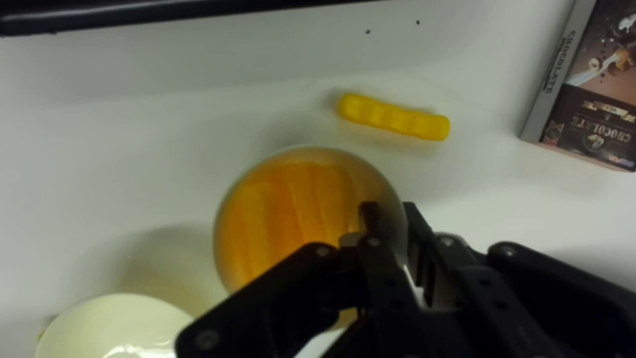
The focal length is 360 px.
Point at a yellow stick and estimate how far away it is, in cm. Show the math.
Pixel: (395, 118)
Edges: (336, 103), (449, 132)
Span in pixels = sqrt((449 - 336)^2 + (132 - 103)^2) = 117 px
True span ≈ 5.3 cm
Distance = focal length * true span / span in pixels = 360 * 5.3 / 117 = 16.3 cm
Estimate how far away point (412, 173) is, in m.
0.182
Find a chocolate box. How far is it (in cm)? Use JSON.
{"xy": [591, 94], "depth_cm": 15.9}
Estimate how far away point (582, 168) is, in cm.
18.4
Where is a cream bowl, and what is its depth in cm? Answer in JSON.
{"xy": [114, 325], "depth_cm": 17.0}
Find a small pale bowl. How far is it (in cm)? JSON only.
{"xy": [374, 180], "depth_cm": 16.8}
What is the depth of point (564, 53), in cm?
16.4
